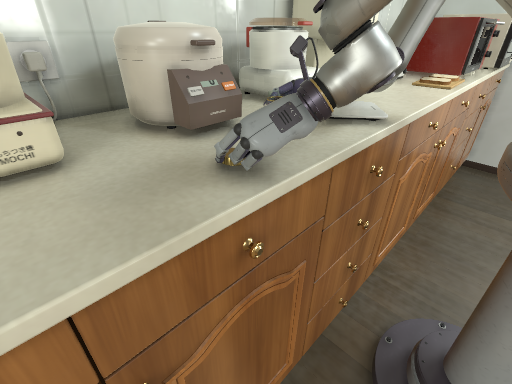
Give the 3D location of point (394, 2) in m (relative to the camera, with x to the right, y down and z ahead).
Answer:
(0.884, -1.210, 1.779)

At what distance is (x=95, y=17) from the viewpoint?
708 millimetres

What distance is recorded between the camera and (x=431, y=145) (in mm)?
1204

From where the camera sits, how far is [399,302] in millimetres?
1254

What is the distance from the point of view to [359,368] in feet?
3.312

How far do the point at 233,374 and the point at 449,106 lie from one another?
128.7cm

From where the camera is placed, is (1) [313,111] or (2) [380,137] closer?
(1) [313,111]

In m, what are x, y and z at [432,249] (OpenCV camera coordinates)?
(0.986, 0.321, 1.557)

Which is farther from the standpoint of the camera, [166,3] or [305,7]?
[305,7]

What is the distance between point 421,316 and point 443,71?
1.172 meters

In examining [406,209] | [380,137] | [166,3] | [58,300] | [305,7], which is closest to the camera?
[58,300]

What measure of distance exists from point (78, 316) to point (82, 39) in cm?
71.1

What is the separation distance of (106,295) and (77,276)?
0.112 feet

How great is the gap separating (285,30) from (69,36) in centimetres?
58.2

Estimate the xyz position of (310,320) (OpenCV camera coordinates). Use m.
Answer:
(0.170, 0.400, 0.867)

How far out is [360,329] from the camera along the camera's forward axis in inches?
44.89

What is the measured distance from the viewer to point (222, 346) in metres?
0.526

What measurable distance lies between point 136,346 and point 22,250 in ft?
0.588

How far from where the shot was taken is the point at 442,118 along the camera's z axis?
1.166 meters

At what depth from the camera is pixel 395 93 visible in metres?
1.056

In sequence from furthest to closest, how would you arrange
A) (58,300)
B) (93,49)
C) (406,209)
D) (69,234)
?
(406,209), (93,49), (69,234), (58,300)

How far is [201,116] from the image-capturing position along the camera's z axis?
0.608 m
